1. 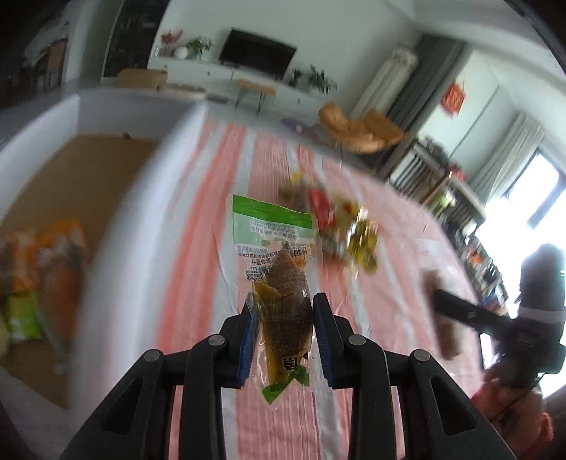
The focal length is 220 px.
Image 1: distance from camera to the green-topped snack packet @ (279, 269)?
12.9 centimeters
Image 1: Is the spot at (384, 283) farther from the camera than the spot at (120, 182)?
yes
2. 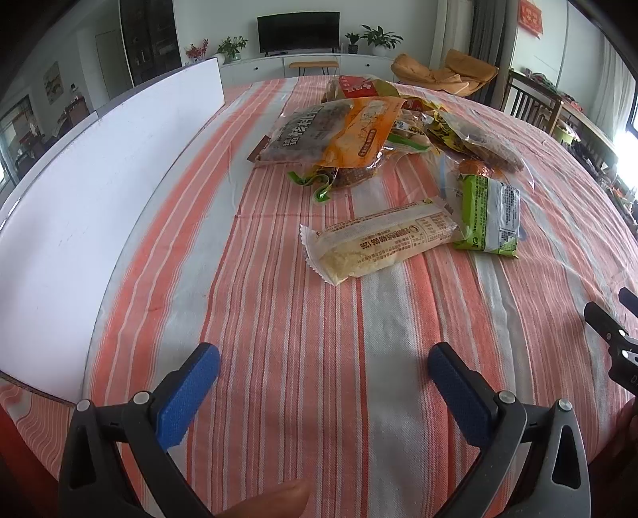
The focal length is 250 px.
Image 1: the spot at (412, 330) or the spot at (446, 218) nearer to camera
the spot at (412, 330)
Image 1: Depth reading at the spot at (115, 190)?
22.8 centimeters
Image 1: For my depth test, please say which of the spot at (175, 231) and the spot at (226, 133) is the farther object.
the spot at (226, 133)
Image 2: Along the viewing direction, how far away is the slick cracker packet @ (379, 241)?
13.1 centimeters
